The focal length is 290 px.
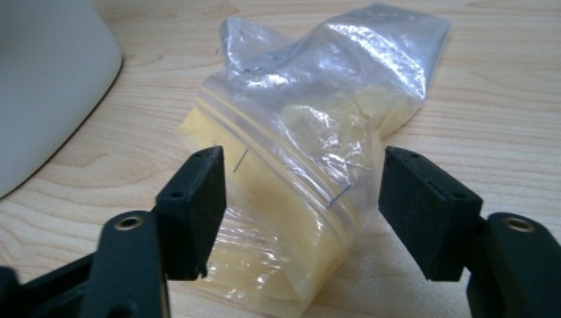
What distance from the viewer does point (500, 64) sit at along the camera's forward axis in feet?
0.504

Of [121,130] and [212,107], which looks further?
[121,130]

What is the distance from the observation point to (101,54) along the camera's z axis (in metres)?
0.220

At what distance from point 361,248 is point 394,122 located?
2.51 inches

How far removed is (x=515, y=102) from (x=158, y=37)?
0.875 feet

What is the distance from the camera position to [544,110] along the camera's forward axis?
0.441 feet

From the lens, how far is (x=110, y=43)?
0.231 m

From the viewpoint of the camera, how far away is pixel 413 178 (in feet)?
0.261

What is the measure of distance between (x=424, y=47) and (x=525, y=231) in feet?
0.449

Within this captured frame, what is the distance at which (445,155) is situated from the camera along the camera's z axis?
0.134 m

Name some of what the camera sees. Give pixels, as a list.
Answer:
- zip bag (304, 179)

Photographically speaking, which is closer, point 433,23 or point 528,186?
point 528,186

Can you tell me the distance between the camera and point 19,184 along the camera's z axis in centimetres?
19.2

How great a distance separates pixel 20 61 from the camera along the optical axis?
0.169 m

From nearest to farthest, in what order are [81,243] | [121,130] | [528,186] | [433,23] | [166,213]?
[166,213], [528,186], [81,243], [433,23], [121,130]

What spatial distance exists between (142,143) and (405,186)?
0.165m

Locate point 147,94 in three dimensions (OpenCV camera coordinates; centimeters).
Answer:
(-10.0, -4.8, 21.5)

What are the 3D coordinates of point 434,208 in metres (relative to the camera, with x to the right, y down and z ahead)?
(0.038, 0.012, 0.071)
